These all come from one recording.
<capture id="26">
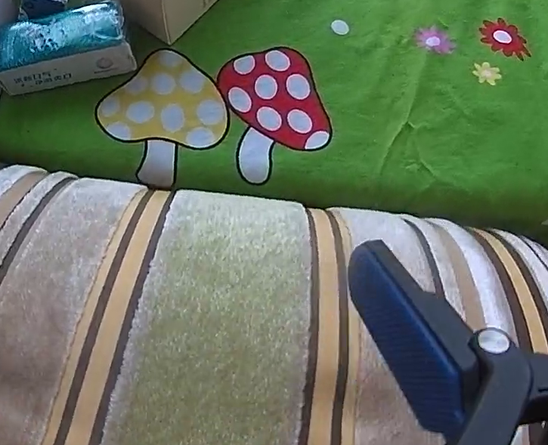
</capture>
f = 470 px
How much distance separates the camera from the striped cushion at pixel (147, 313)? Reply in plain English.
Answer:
The picture puts the striped cushion at pixel (147, 313) at a depth of 5.4 inches.
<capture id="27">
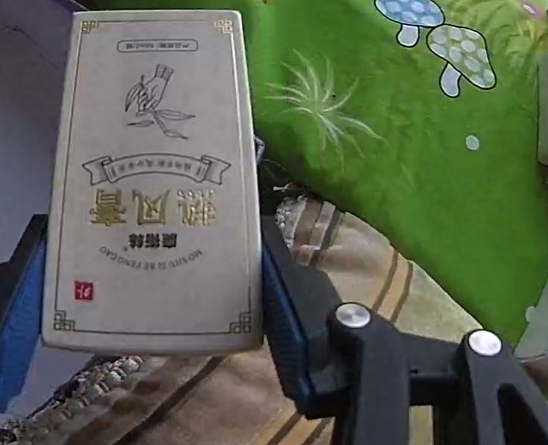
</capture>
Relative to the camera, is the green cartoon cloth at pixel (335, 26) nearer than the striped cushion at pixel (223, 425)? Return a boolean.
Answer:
False
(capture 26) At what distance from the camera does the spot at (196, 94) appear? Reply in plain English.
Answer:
Relative to the camera, the spot at (196, 94) sits at a depth of 8.5 inches.
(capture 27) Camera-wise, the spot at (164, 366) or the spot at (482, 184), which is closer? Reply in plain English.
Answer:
In the depth comparison of the spot at (164, 366) and the spot at (482, 184), the closer one is the spot at (164, 366).
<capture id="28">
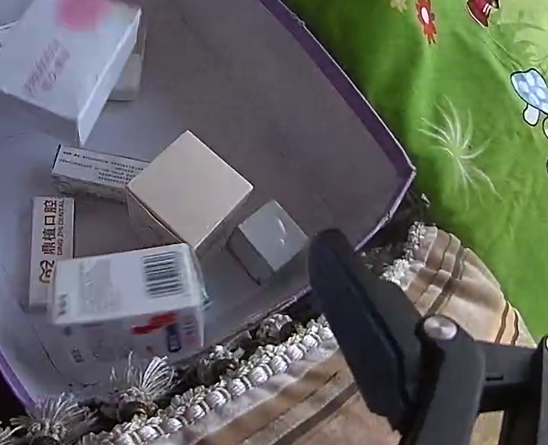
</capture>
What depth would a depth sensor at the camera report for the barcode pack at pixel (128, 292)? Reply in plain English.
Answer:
The camera is separated from the barcode pack at pixel (128, 292) by 9.2 inches.
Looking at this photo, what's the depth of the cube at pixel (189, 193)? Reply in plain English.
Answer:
The cube at pixel (189, 193) lies at roughly 9.7 inches from the camera.
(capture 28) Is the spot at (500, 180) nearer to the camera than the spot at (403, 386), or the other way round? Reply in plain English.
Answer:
Measured from the camera, the closer of the spot at (403, 386) and the spot at (500, 180) is the spot at (403, 386).
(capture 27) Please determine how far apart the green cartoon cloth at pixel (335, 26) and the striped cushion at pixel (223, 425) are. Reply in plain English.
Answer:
The direct distance between the green cartoon cloth at pixel (335, 26) and the striped cushion at pixel (223, 425) works out to 9.3 inches.
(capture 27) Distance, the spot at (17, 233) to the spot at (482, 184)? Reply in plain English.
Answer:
Measured point to point, the spot at (17, 233) and the spot at (482, 184) are 12.8 inches apart.
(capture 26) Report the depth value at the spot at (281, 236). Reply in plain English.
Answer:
The depth of the spot at (281, 236) is 6.5 inches.
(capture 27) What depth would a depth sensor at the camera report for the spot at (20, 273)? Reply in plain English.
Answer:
The picture puts the spot at (20, 273) at a depth of 3.3 inches.
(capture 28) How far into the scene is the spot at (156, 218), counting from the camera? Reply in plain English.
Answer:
The camera sees the spot at (156, 218) at a depth of 9.4 inches.
